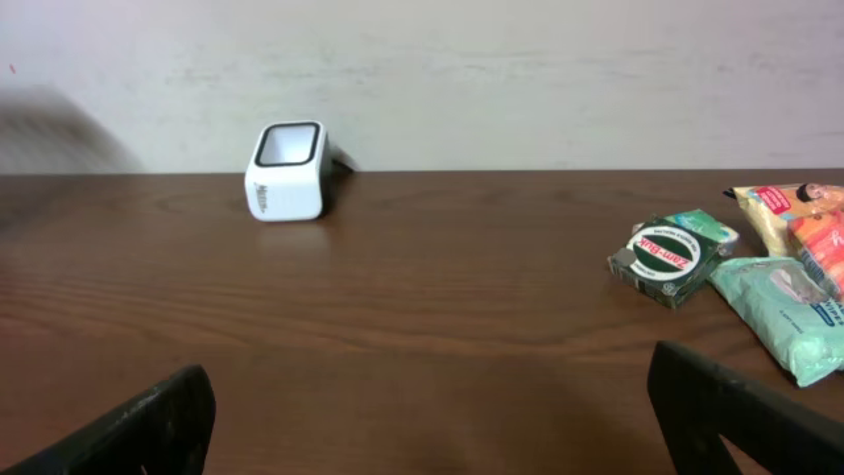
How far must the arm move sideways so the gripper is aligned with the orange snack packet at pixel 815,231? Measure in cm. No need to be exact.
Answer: Right: 31 cm.
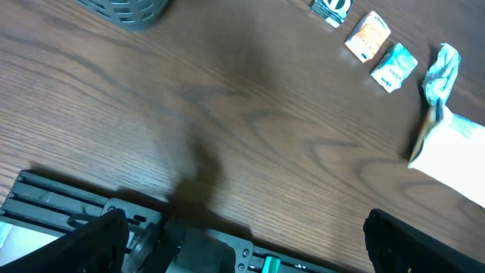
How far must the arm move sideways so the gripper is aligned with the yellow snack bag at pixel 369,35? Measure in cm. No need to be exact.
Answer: Right: 22 cm.
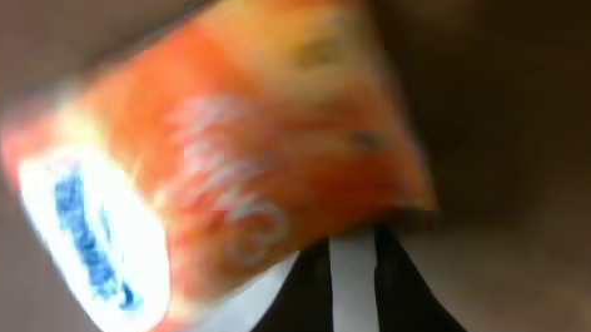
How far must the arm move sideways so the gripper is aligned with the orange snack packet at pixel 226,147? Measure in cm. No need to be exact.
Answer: Left: 2 cm.
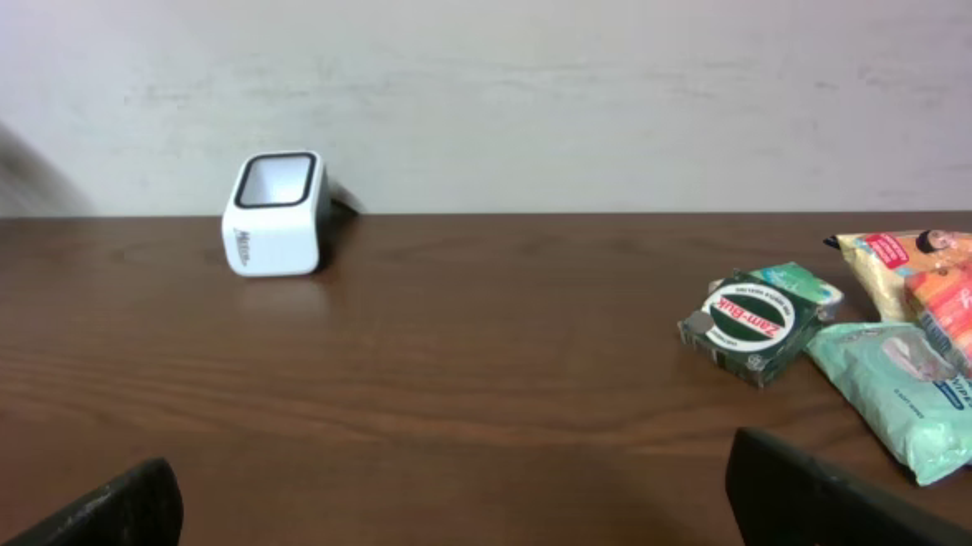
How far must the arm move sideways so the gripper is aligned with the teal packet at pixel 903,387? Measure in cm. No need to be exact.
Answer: Right: 26 cm.
